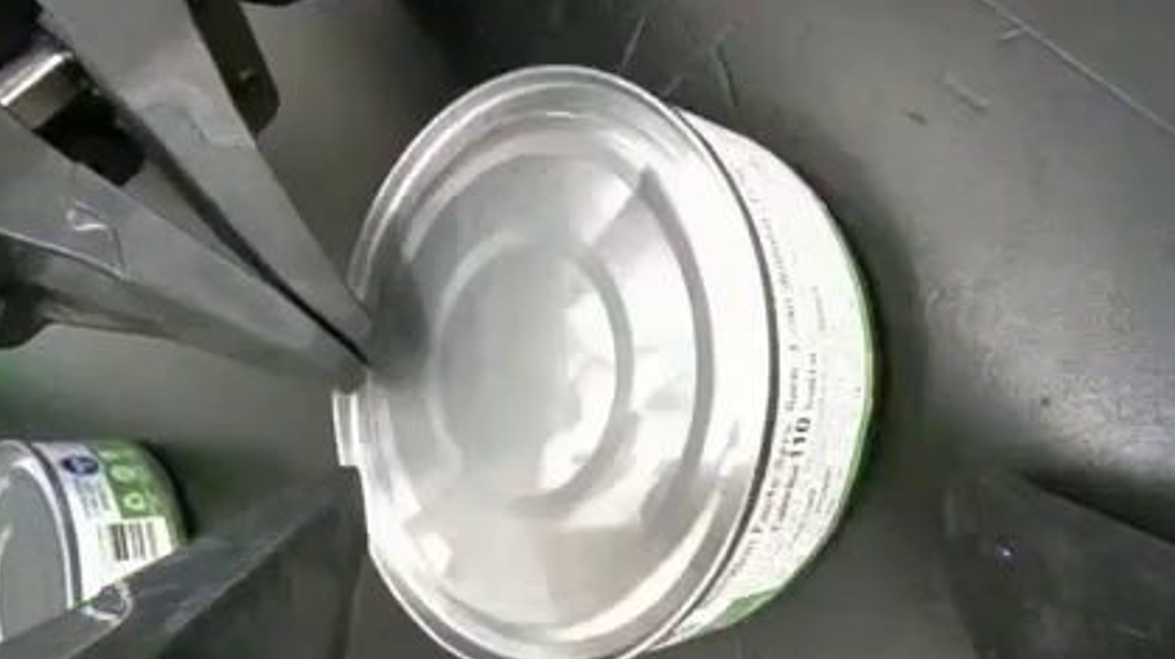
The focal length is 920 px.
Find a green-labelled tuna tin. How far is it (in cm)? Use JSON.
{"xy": [71, 508], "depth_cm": 23.8}
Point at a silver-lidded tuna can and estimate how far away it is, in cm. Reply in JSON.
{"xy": [607, 419], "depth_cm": 12.2}
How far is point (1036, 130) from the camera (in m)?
0.121
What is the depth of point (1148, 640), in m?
0.074
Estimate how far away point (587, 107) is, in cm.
12.7
